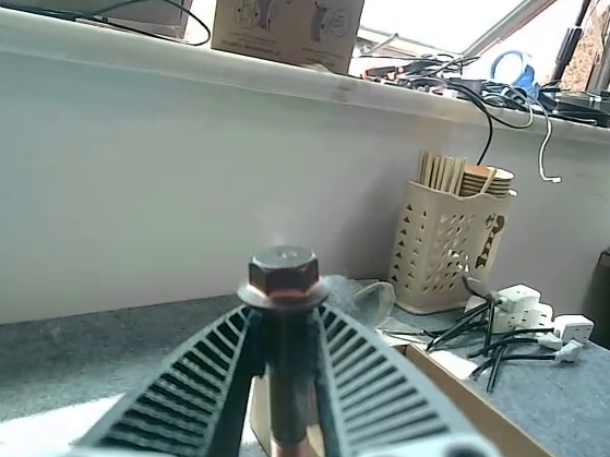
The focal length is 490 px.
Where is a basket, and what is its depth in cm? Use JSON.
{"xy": [449, 235], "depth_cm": 60.1}
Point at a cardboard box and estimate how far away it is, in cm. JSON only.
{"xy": [300, 17], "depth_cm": 53.5}
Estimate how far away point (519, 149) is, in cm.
77.9
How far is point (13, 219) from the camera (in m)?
0.426
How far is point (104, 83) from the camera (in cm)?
42.4
